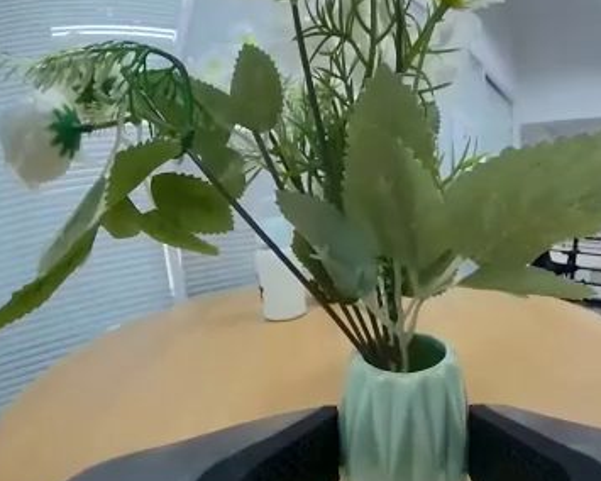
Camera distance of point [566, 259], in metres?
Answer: 1.809 m
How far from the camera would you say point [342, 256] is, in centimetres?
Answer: 8.2 cm
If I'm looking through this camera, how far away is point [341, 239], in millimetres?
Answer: 81 mm
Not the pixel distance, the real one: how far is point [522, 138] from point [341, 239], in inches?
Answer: 144.9 in
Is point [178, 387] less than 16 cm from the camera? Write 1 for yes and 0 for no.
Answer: 0
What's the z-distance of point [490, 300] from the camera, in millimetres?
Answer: 415 mm
